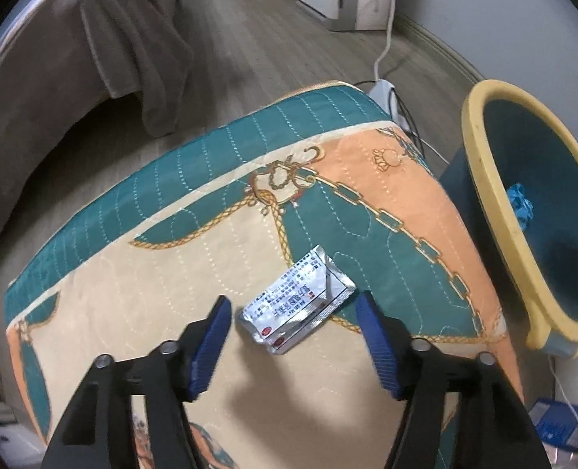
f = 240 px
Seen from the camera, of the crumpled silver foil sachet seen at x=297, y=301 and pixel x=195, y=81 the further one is pixel x=195, y=81.
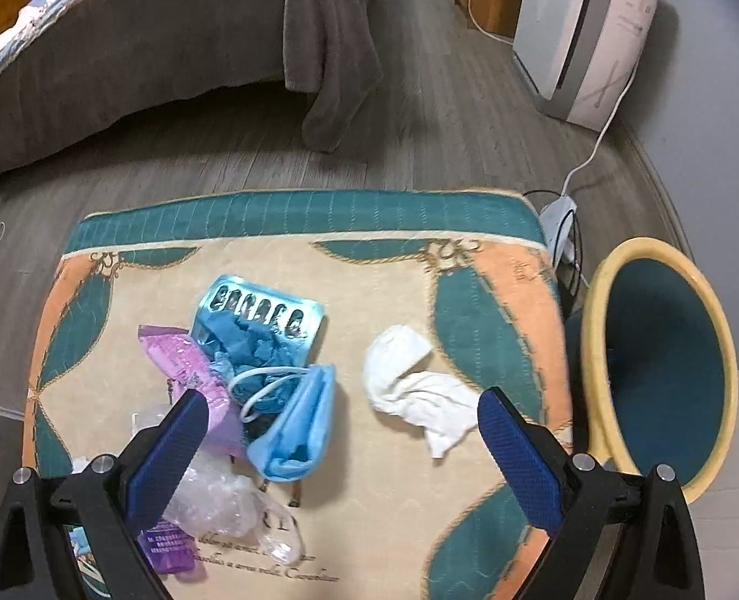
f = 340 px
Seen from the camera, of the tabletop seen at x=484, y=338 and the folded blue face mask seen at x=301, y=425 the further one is the tabletop.
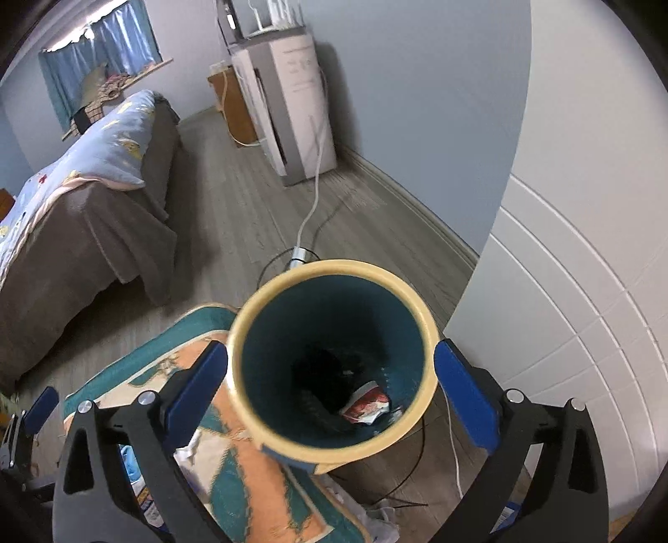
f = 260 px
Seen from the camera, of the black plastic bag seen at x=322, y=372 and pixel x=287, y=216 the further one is pixel x=287, y=216.
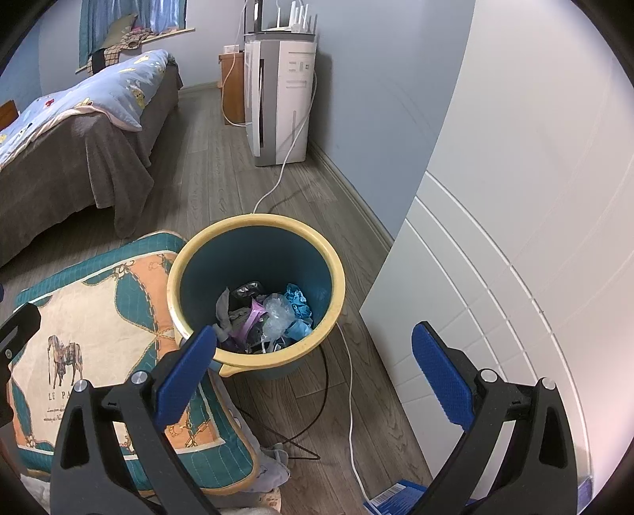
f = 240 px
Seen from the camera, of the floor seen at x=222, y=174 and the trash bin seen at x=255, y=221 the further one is the floor.
